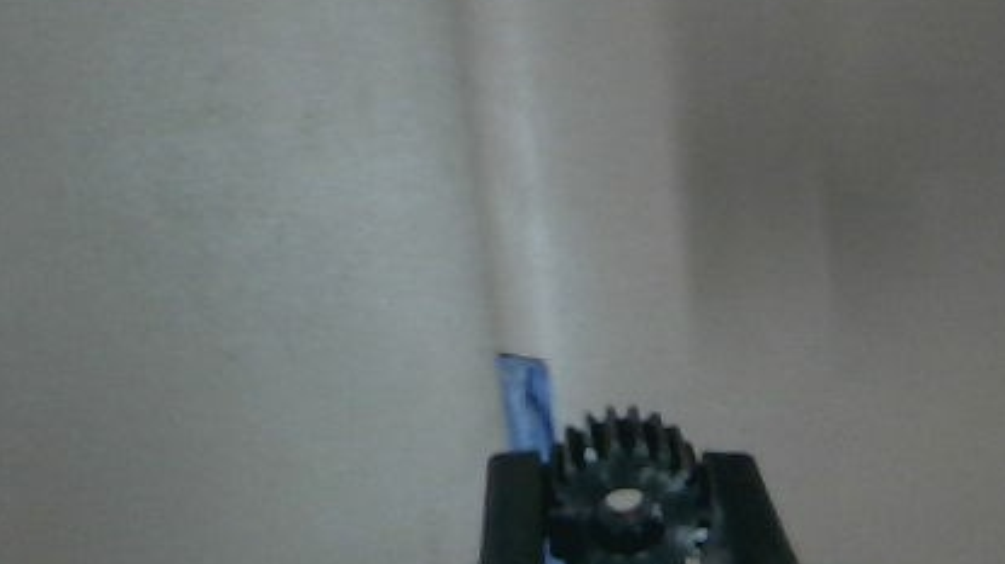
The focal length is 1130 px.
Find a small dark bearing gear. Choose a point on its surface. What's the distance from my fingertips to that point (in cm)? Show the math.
Where the fingertips would meet: at (620, 523), depth ≈ 16.0 cm
Small dark bearing gear: at (633, 511), depth ≈ 14.4 cm
Ahead = object depth - fingertip depth = 14.4 - 16.0 = -1.6 cm
Right of the fingertips ≈ 0.0 cm
Down from the fingertips ≈ -0.7 cm
Distance = sqrt(ahead^2 + right^2 + down^2) = sqrt((-1.6)^2 + 0.0^2 + (-0.7)^2) = 1.7 cm
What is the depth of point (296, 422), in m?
0.225
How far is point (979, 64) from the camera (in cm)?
19.9
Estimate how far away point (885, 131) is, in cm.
20.3
